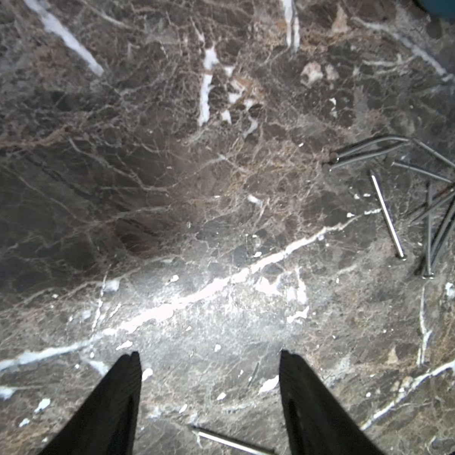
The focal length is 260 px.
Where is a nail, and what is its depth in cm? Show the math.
Pixel: (393, 232)
Edge pixels: (370, 171), (403, 260)
Apparent size = √((403 - 370)² + (260 - 171)²) = 95 px
Actual size ≈ 7.4 cm
Distance from the camera = focal length · actual size / apparent size = 260 · 7.4 / 95 = 20.3 cm
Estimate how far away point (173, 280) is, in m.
0.150
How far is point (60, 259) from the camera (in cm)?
13.1
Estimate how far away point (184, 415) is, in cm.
16.5
